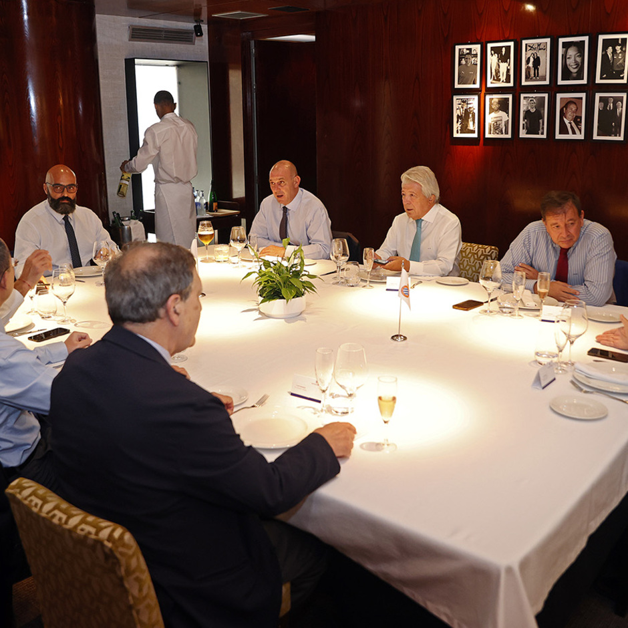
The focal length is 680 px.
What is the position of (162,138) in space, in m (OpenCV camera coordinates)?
(-1.57, -1.82, 7.00)

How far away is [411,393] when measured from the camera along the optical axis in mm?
2129

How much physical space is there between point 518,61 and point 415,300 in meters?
3.02

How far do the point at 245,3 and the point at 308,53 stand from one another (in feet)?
7.48

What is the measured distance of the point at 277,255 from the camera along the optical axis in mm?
4270

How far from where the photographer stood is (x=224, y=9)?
6.91 metres

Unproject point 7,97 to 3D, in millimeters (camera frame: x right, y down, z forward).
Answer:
(-2540, -1788, 5590)

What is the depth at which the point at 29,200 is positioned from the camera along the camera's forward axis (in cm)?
580

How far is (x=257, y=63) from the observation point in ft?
27.0

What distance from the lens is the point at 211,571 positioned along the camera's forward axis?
1.53 m

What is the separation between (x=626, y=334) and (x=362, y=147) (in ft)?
15.3

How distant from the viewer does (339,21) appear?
6.58m

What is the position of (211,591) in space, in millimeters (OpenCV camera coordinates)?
(-233, 630, 1532)

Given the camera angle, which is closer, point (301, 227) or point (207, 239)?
point (207, 239)

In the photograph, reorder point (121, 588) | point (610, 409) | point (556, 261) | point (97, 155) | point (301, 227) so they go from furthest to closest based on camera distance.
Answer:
1. point (97, 155)
2. point (301, 227)
3. point (556, 261)
4. point (610, 409)
5. point (121, 588)

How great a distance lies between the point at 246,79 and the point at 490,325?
20.7ft

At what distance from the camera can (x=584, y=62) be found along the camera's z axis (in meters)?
4.97

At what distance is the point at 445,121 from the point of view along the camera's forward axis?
19.6ft

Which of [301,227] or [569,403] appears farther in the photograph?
[301,227]

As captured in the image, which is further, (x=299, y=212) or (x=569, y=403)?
(x=299, y=212)

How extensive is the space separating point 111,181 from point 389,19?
11.9ft

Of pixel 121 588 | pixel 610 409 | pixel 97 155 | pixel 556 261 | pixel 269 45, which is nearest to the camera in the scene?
pixel 121 588

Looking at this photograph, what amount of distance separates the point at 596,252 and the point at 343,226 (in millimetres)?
3874
